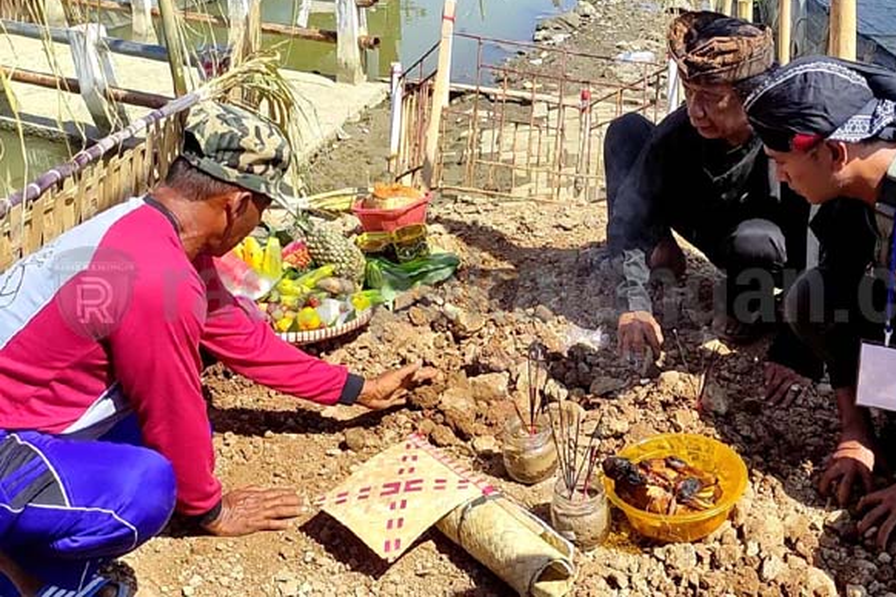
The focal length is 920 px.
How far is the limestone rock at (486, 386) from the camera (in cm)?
365.4
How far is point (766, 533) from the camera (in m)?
2.854
